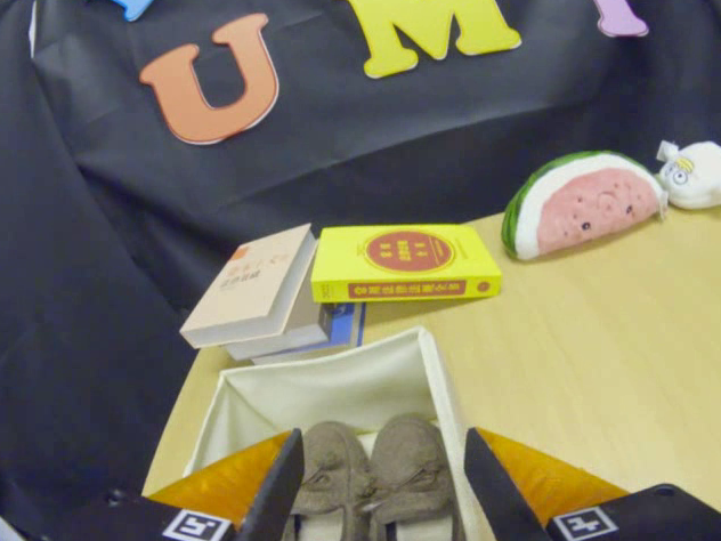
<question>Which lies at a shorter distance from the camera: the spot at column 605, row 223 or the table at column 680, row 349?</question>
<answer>the table at column 680, row 349</answer>
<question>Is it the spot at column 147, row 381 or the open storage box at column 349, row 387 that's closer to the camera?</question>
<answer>the open storage box at column 349, row 387</answer>
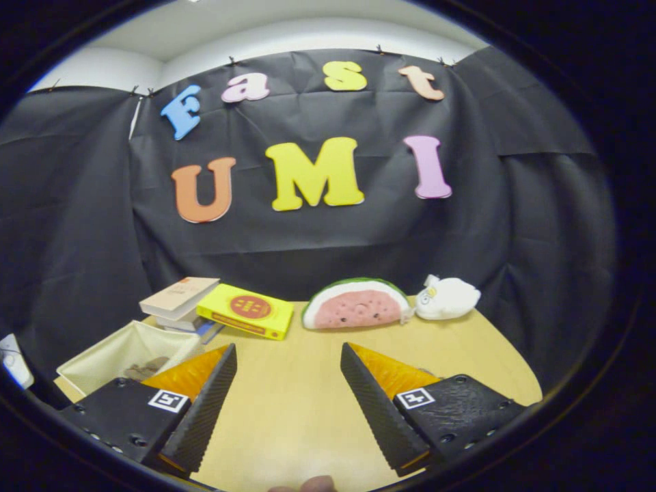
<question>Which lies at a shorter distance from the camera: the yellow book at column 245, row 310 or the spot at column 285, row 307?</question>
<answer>the yellow book at column 245, row 310</answer>
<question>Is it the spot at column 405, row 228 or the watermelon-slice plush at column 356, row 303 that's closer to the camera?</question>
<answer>the watermelon-slice plush at column 356, row 303</answer>
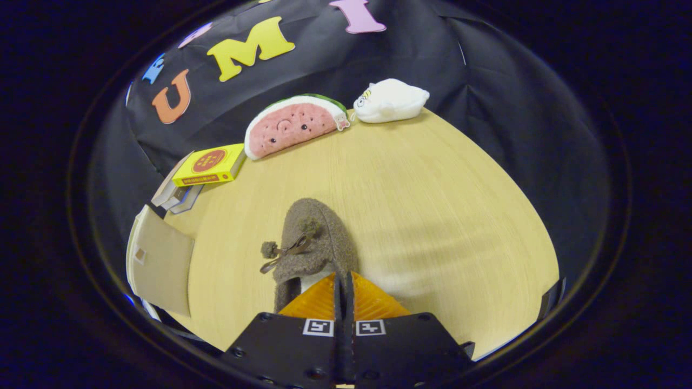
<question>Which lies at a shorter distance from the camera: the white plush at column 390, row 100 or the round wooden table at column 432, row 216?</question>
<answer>the round wooden table</answer>
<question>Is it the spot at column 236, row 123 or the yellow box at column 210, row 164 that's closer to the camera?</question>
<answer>the yellow box at column 210, row 164</answer>
